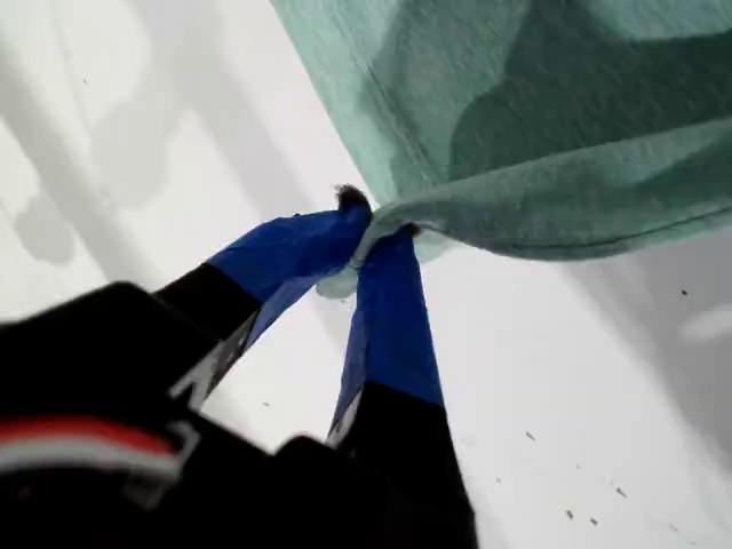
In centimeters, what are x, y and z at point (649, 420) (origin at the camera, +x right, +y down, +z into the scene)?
(10.4, 5.3, 20.5)

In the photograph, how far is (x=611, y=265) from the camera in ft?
0.616

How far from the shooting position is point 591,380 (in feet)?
0.691

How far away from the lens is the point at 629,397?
0.675 ft

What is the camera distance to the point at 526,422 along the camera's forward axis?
0.776 ft

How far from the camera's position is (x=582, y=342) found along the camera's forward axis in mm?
206

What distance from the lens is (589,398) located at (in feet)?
0.705

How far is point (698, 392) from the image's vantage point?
19.1 cm

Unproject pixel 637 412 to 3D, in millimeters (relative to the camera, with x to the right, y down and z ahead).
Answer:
(100, 50, 206)

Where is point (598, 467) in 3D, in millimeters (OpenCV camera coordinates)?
(94, 77, 226)

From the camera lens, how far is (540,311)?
209 millimetres

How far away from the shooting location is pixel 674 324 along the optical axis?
0.185 meters
